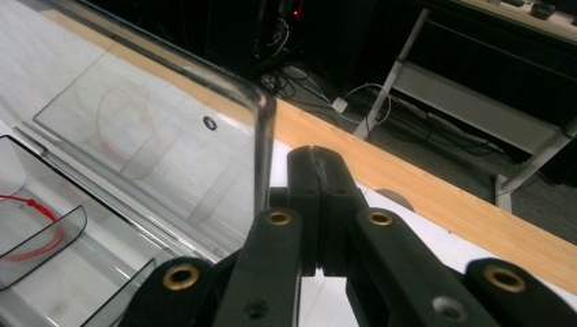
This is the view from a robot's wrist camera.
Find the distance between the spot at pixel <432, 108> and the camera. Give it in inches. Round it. Its depth is about 64 inches.
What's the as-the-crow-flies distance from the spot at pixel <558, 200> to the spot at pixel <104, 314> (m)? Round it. approx 2.07 metres
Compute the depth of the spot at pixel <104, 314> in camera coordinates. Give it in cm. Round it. The spot at pixel <104, 314> sits about 16 centimetres away.
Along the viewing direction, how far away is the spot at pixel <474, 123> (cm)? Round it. 141 centimetres, roughly.
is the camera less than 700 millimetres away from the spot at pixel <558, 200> Nope.
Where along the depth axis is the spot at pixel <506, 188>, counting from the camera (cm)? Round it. Close to 141 centimetres.
